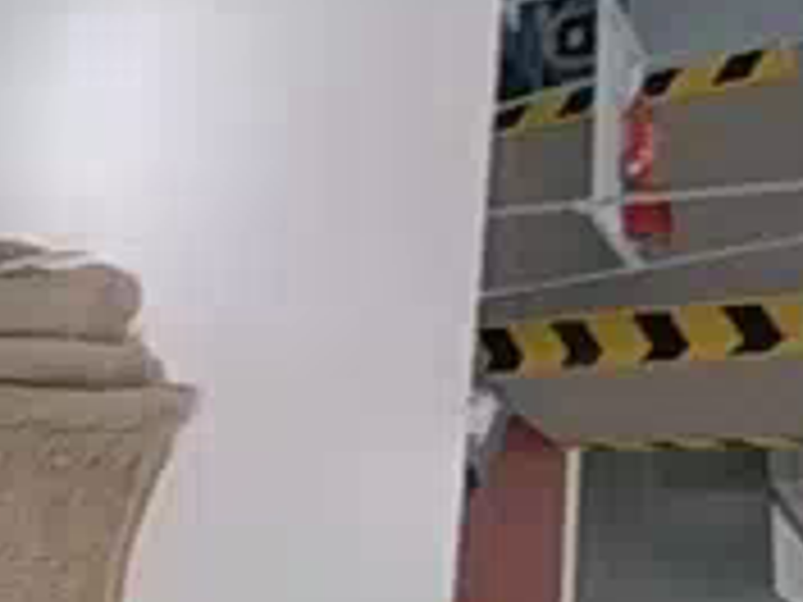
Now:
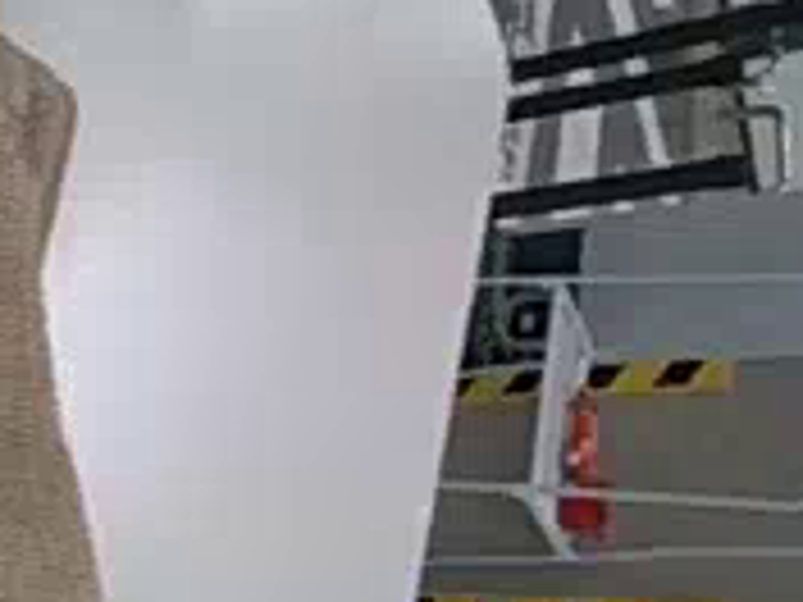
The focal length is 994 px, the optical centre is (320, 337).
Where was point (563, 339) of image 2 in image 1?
[613, 49]
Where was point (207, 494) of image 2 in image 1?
[259, 139]
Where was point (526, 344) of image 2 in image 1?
[576, 61]
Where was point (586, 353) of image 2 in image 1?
[639, 59]
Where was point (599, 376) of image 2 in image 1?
[655, 83]
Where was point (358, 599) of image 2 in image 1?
[423, 250]
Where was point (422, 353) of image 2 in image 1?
[459, 11]
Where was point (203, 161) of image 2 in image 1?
out of view
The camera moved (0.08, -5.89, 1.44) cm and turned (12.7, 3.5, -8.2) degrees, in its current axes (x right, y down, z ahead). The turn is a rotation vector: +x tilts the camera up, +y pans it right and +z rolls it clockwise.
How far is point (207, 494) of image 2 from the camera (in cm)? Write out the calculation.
Same point in image 1: (259, 139)
Lens distortion: small
With the camera's turn undone = (259, 139) rotated by (-12.7, -3.5, 8.2) degrees = (212, 350)
Disparity in y = 350 - 494 = -144 px
Pixels from centre = 350 - 337 = 13 px
Depth = (focal length * move down - pixels from centre * move ahead) / disparity = (994 * (-5.89) - 13 * 1.44) / (-144) = (-5854.66 - 18.72) / (-144) = -5873.38 / (-144) = 40.8 cm
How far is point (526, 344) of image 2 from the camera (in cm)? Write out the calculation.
Same point in image 1: (576, 61)
Lens distortion: small
With the camera's turn undone = (576, 61) rotated by (-12.7, -3.5, 8.2) degrees = (525, 322)
Disparity in y = 322 - 344 = -22 px
Pixels from centre = 322 - 337 = -15 px
Depth = (focal length * move down - pixels from centre * move ahead) / disparity = (994 * (-5.89) - (-15) * 1.44) / (-22) = (-5854.66 - (-21.6)) / (-22) = -5833.06 / (-22) = 265.1 cm
